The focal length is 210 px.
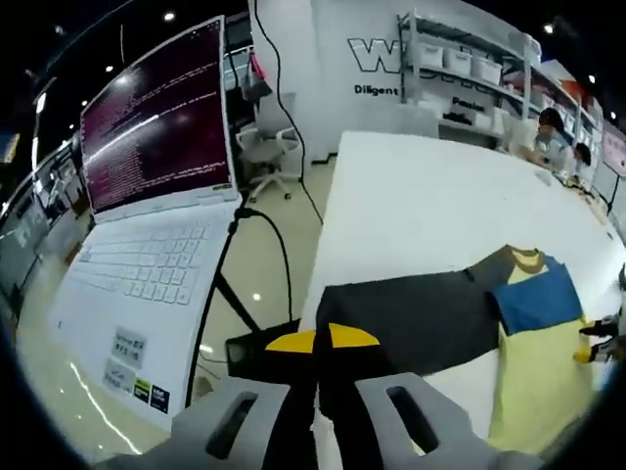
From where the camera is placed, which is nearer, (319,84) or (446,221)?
(446,221)

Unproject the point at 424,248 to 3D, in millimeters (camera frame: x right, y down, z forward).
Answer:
(184, 22, 322)

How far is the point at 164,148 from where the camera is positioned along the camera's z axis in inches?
7.06

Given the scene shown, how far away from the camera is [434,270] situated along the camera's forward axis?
0.29 m

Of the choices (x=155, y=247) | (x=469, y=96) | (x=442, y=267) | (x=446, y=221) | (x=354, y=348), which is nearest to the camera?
(x=354, y=348)

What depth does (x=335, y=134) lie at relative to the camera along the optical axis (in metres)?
2.37

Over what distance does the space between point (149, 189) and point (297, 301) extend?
109.4 centimetres

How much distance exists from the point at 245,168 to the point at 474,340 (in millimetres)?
2335

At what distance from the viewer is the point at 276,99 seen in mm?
1666

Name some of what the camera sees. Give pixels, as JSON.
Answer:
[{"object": "dark sleeve", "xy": [406, 318]}]

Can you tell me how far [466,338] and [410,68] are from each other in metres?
2.65

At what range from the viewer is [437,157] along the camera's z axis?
2.091 ft

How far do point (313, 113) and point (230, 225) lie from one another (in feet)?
7.96

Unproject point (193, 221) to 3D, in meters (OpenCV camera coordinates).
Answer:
(-0.139, -0.015, 0.202)

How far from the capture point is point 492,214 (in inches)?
14.65

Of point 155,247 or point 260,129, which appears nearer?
point 155,247

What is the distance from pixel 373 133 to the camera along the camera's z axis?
0.88m

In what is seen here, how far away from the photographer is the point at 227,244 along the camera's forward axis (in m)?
0.19
